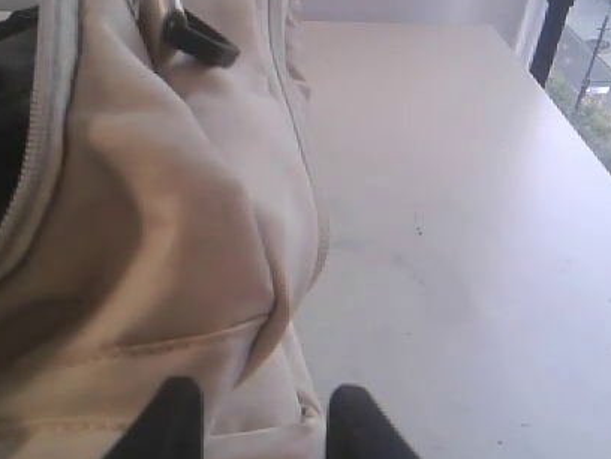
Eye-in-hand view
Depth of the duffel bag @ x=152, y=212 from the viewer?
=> roughly 177 mm
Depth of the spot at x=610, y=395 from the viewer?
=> roughly 297 mm
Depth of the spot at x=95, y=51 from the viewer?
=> roughly 193 mm
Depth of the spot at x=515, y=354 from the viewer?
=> roughly 320 mm
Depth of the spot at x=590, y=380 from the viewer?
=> roughly 304 mm
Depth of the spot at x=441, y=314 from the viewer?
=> roughly 339 mm
